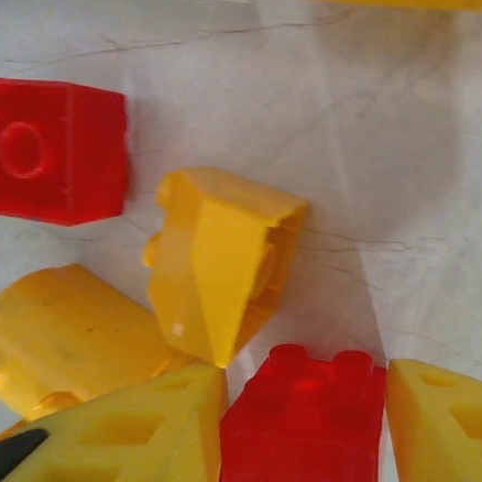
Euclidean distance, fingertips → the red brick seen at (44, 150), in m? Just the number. 0.078
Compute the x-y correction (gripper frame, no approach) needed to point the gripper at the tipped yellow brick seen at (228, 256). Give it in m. left: 0.014, then up: 0.031
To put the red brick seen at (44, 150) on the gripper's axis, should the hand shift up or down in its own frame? up
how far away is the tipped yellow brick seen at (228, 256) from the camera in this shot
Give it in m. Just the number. 0.080
